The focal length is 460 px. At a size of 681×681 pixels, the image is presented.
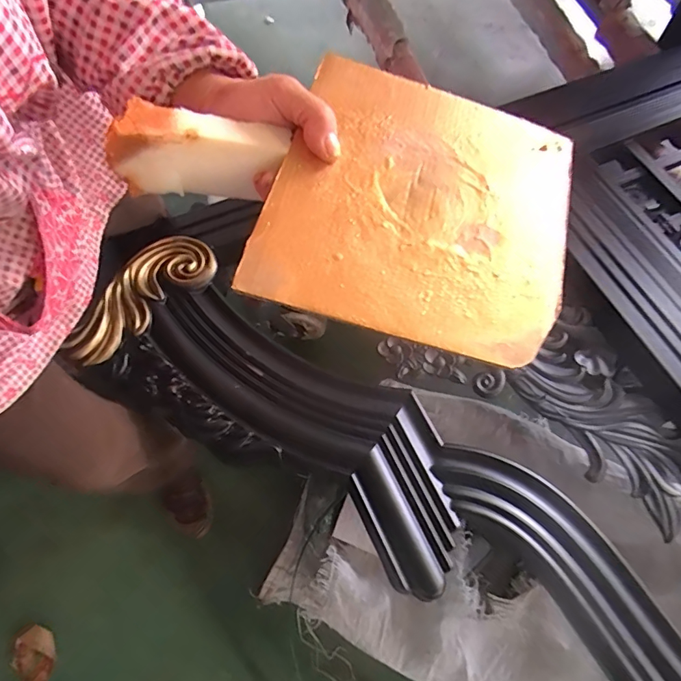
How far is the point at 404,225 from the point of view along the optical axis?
27.4 centimetres

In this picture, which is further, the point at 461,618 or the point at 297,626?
the point at 297,626

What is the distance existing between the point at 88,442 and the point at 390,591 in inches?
22.66

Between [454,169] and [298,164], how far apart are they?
10.0 cm

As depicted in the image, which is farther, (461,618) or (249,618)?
(249,618)

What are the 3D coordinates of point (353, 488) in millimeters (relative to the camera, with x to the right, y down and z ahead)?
(20, 221, 683)

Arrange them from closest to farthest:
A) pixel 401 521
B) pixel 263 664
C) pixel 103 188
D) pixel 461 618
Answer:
1. pixel 103 188
2. pixel 401 521
3. pixel 461 618
4. pixel 263 664

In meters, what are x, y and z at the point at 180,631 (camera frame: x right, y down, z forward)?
(-0.316, 0.574, 0.902)

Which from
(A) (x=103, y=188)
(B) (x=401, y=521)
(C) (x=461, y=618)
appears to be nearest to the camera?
(A) (x=103, y=188)

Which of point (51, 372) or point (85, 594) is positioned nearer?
point (51, 372)

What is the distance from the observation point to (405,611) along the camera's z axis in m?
0.807

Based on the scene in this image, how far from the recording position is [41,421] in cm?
55.6

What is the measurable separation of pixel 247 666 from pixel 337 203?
0.950m

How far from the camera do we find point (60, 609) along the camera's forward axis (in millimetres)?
898

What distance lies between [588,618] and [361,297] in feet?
2.048

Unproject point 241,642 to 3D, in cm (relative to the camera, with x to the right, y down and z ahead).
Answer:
(-19.4, 59.1, 89.4)

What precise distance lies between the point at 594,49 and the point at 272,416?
136.5cm

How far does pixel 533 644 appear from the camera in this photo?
2.478 feet

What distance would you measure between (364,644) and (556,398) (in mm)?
526

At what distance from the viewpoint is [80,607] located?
0.903 m

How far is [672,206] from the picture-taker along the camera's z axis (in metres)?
0.923

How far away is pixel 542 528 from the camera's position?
0.656m

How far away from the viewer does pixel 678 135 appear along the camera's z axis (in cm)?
114.1
